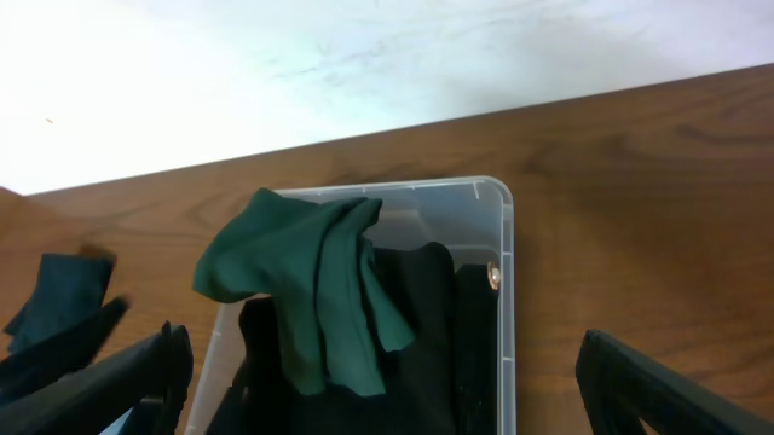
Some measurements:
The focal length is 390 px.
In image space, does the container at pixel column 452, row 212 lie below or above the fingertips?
above
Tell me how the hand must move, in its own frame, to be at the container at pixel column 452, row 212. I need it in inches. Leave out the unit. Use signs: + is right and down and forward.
2.7, 3.5, 11.4
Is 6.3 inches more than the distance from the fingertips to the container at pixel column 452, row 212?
no
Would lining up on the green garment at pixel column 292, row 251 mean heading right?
no
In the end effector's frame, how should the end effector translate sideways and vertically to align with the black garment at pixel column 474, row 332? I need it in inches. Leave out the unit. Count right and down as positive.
2.8, 5.7
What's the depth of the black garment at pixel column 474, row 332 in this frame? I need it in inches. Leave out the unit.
12.4
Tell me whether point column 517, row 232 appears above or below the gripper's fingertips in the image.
above
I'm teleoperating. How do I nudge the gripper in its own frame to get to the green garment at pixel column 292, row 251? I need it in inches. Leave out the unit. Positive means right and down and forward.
-3.2, 4.0, 9.0
